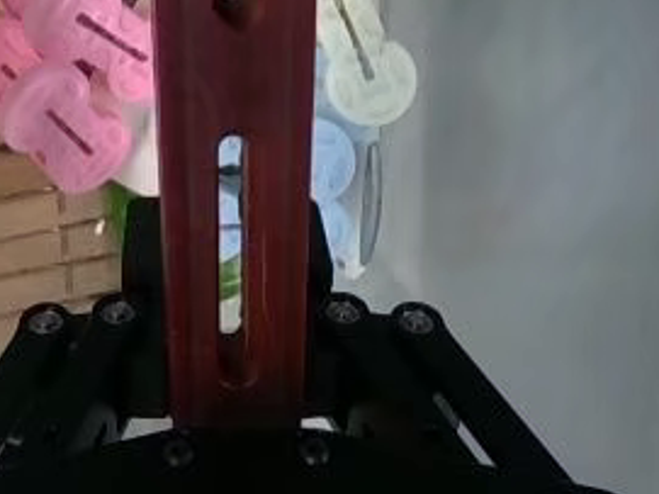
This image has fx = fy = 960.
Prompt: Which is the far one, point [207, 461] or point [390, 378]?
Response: point [390, 378]

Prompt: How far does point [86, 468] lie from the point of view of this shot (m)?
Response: 0.122

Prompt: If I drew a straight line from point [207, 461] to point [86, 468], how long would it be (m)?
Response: 0.016

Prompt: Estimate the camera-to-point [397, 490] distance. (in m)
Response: 0.125

